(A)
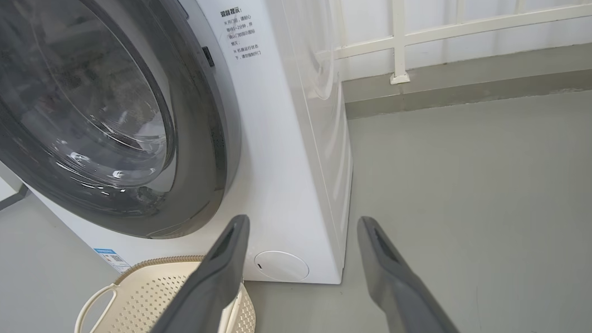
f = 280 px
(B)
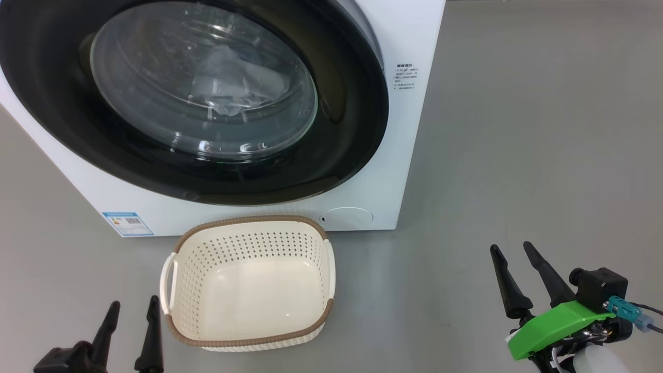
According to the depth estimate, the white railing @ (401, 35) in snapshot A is 90.2 cm from the camera.
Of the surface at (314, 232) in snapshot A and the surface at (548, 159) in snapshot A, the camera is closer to the surface at (314, 232) in snapshot A.
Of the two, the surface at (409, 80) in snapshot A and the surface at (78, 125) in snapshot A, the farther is the surface at (409, 80) in snapshot A.
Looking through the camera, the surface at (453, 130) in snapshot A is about 83.4 cm away.
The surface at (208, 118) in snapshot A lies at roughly 27.8 cm from the camera.
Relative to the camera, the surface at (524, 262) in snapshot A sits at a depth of 43.5 cm.
